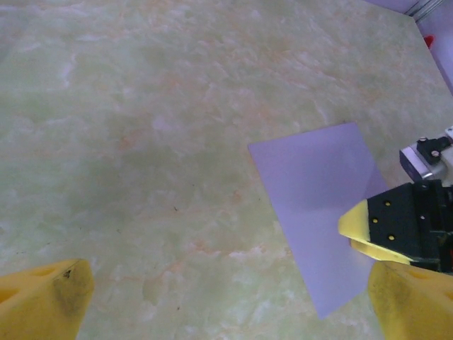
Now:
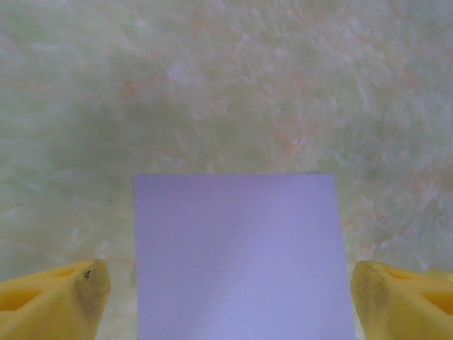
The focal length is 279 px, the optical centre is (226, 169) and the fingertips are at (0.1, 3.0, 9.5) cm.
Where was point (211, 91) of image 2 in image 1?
[189, 133]
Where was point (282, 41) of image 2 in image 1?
[243, 83]
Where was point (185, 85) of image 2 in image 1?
[167, 131]
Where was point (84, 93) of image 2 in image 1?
[89, 151]
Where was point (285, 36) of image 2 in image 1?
[245, 78]
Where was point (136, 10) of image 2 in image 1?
[122, 81]
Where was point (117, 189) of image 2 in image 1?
[123, 221]
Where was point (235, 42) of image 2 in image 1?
[204, 91]
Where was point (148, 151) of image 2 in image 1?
[144, 188]
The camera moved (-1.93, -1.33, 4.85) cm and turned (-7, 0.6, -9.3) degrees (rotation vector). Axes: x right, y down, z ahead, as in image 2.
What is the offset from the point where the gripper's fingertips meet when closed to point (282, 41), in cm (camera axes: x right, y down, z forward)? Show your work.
Same point in image 1: (243, 83)
Lens distortion: small
With the camera's turn undone = (243, 83) rotated by (7, -0.6, 9.3) degrees = (258, 48)
Disparity in x = 258 - 282 = -24 px
Pixels from centre = 258 - 226 = 32 px
Depth = (focal length · move right - pixels from centre · move ahead) / disparity = (279 · (-1.93) - 32 · 4.85) / (-24) = (-538.47 - 155.2) / (-24) = -693.67 / (-24) = 28.9 cm
Right of the camera = (x - centre x) · depth / focal length = (282 - 226) · 28.9 / 279 = 5.8 cm
Down from the camera = (y - centre y) · depth / focal length = (41 - 169) · 28.9 / 279 = -13.3 cm
From the fingertips = (right, down, depth) - fingertips = (5.8, -13.3, 28.9) - (0.1, 3.0, 9.5) = (5.7, -16.3, 19.4) cm
If I closed now, would that point be between the fingertips? no
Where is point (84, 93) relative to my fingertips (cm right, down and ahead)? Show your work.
Same point in image 1: (89, 151)
Lens distortion: small
With the camera's turn undone = (89, 151) rotated by (7, -0.6, 9.3) degrees = (90, 93)
Disparity in x = 90 - 84 = 6 px, too small to triangulate
Depth ≈ 19.2 cm
Right of the camera = (x - centre x) · depth / focal length = (84 - 226) · 19.2 / 279 = -9.8 cm
Down from the camera = (y - centre y) · depth / focal length = (93 - 169) · 19.2 / 279 = -5.2 cm
From the fingertips = (right, down, depth) - fingertips = (-9.8, -5.2, 19.2) - (0.1, 3.0, 9.5) = (-9.9, -8.2, 9.7) cm
If I closed now, would that point be between the fingertips? no
